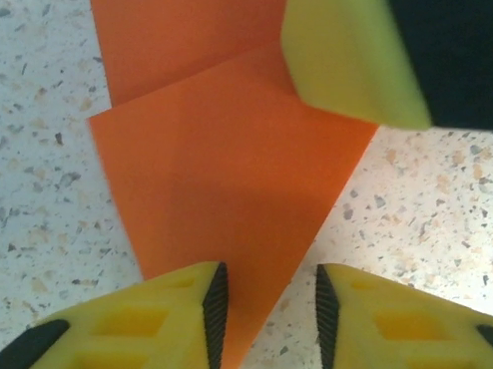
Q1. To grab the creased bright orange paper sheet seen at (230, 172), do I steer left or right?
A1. My answer: left.

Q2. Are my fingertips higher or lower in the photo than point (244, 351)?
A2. In the photo, the fingertips appear higher than point (244, 351).

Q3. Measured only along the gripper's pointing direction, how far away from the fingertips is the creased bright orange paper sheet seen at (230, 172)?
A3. 26 millimeters in the pointing direction.

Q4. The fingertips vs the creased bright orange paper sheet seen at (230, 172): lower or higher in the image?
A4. The fingertips are lower in the image.

